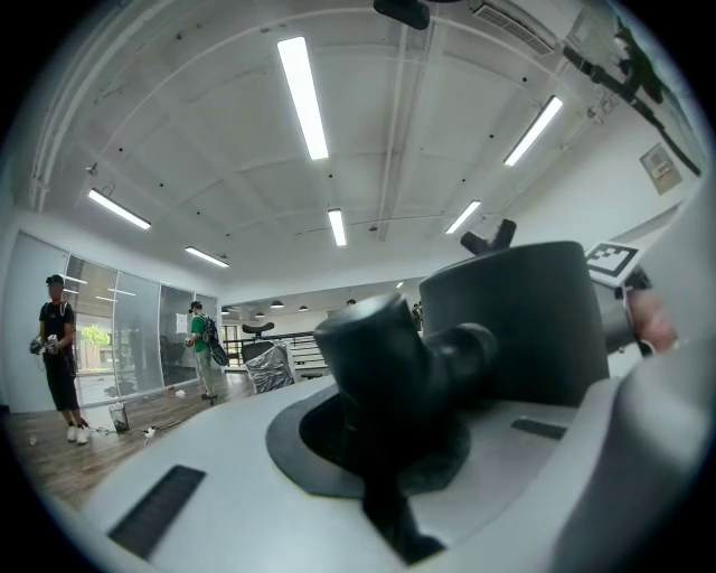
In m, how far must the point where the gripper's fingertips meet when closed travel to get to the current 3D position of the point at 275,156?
3.184

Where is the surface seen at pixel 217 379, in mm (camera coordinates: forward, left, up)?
(3139, 3464, -2301)

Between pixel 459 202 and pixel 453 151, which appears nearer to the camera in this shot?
pixel 453 151

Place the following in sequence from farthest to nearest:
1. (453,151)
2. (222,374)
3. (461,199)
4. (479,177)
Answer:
(222,374) > (461,199) > (479,177) > (453,151)

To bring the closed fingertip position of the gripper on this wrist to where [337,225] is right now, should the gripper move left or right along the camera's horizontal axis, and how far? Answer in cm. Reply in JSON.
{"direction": "left", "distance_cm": 36.9}

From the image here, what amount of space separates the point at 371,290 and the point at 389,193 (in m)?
3.229

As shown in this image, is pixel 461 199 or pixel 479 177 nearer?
pixel 479 177

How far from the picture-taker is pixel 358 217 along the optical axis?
3.827 metres

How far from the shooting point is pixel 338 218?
2.625 metres

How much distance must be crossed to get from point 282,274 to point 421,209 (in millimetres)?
4000

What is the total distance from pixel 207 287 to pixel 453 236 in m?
7.371

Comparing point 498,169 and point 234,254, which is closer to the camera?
point 498,169

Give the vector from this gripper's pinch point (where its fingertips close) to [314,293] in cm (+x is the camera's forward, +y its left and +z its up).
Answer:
(484.4, 129.5, -15.1)

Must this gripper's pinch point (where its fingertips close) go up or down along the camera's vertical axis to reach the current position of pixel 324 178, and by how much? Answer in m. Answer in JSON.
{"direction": "up", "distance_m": 1.985}

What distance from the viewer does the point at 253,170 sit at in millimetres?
2248

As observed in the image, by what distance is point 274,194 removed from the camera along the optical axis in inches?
112.70

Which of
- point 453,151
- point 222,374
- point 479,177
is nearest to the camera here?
point 453,151

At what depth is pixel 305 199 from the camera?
3140 millimetres

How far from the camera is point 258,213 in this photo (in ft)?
10.482

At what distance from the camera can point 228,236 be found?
3.731 m

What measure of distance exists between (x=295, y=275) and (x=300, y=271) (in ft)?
0.583

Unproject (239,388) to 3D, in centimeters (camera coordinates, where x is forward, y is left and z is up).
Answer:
(268.0, 236.8, -205.2)

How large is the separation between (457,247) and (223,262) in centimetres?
637.9

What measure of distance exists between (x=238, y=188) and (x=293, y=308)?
394.9cm

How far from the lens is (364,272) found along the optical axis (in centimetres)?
456.6

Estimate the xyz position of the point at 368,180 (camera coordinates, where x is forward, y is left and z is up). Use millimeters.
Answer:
(2814, -196, 1963)

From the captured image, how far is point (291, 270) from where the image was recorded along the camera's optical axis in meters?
4.571
